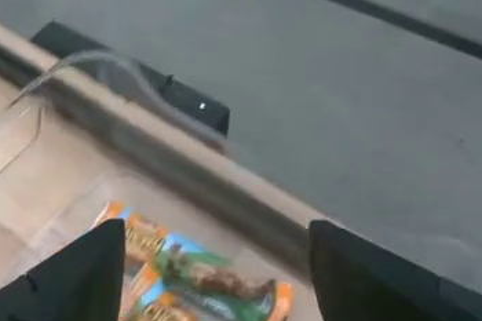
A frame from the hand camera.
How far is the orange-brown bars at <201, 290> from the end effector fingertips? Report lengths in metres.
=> 0.199 meters
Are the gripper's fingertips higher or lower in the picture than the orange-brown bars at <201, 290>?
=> higher
